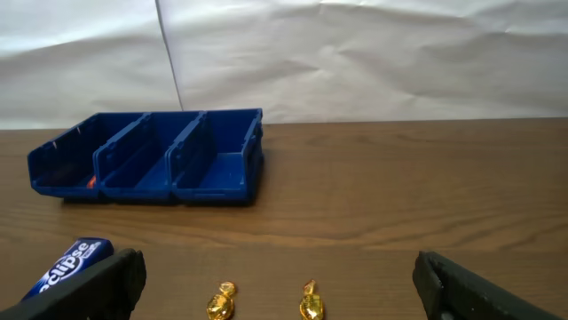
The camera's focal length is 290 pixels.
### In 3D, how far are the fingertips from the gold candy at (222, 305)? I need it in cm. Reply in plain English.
Straight-line range from the fingertips to the gold candy at (222, 305): 19.0 cm.

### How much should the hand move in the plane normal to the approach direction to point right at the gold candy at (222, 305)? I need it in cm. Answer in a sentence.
The in-plane displacement from the gripper axis to the gold candy at (222, 305) amounts to 5.5 cm left and 15.7 cm down.

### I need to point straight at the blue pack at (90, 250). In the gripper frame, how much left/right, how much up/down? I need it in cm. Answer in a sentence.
The in-plane displacement from the gripper axis to the blue pack at (90, 250) amounts to 20.3 cm left and 14.8 cm down.

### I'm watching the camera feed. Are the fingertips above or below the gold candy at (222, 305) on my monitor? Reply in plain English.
In the picture, the fingertips are above the gold candy at (222, 305).

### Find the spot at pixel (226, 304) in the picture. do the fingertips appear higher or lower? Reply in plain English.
In the picture, the fingertips appear higher than the spot at pixel (226, 304).

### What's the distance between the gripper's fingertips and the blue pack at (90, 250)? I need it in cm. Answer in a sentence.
From the fingertips, the distance to the blue pack at (90, 250) comes to 28.9 cm.

